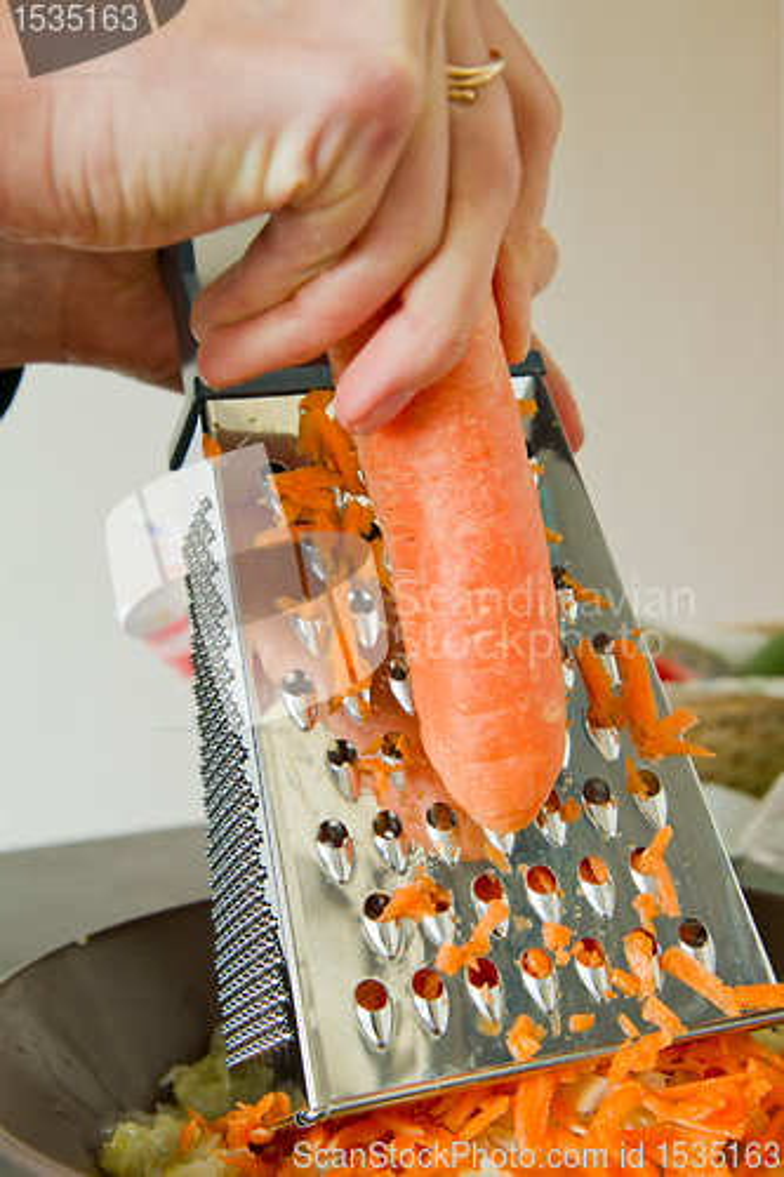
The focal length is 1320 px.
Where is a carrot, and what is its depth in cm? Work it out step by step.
Location: (472, 582)
Edge pixels: (486, 304), (505, 832)
Apparent size = sqrt((505 - 486)^2 + (832 - 304)^2) = 528 px
Real size ≈ 11.5 cm
Depth = focal length * real size / apparent size = 1320 * 11.5 / 528 = 28.8 cm
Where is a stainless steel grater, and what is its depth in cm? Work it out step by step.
Location: (351, 843)
Edge pixels: (203, 391), (535, 1062)
Apparent size = sqrt((535 - 203)^2 + (1062 - 391)^2) = 749 px
Real size ≈ 17.7 cm
Depth = focal length * real size / apparent size = 1320 * 17.7 / 749 = 31.2 cm
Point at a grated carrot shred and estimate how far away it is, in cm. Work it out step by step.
Location: (700, 980)
Edge pixels: (665, 954), (740, 1011)
Apparent size = sqrt((740 - 665)^2 + (1011 - 954)^2) = 94 px
Real size ≈ 2.2 cm
Depth = focal length * real size / apparent size = 1320 * 2.2 / 94 = 30.9 cm
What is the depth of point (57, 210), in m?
0.220
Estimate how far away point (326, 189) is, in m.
0.226
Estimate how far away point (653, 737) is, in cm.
33.4
